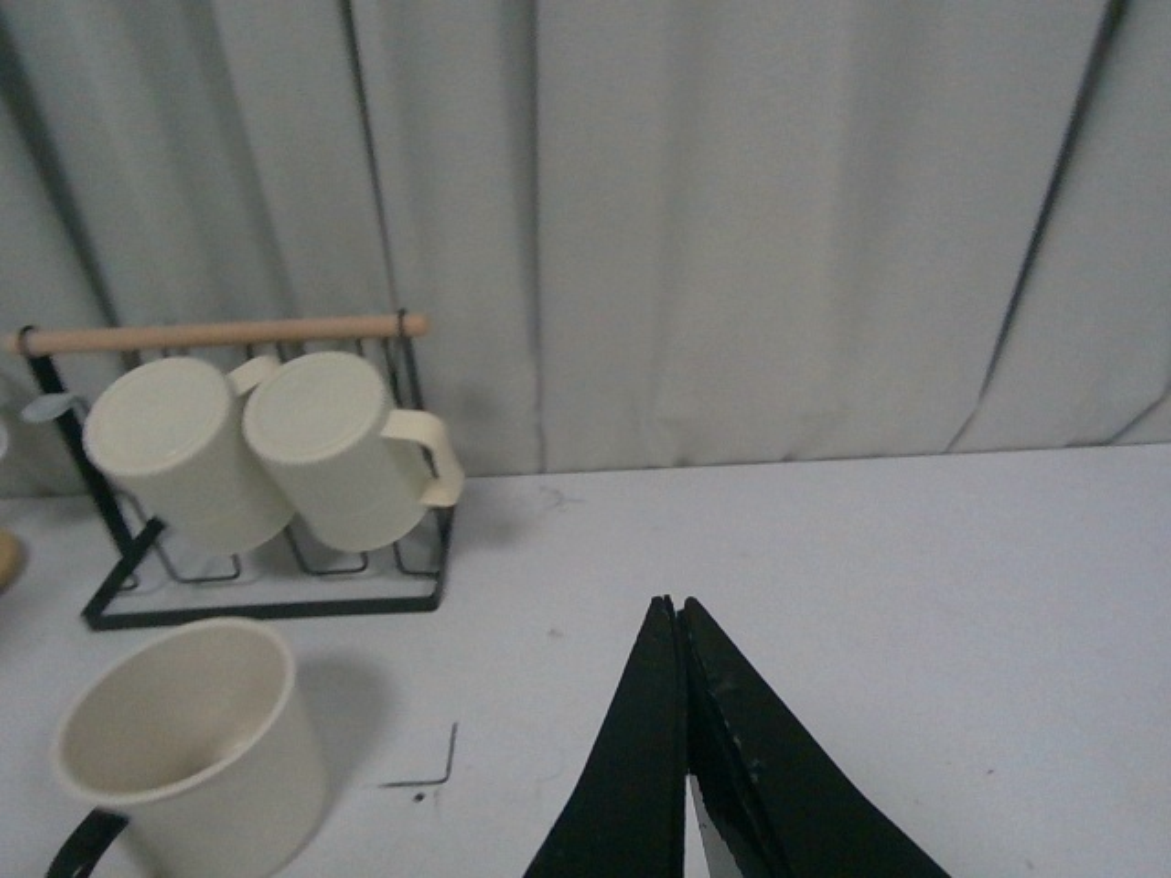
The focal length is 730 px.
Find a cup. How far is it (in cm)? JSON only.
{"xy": [193, 787], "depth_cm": 26.9}
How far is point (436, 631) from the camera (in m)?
0.455
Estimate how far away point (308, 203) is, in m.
0.435
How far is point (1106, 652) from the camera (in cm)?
43.1
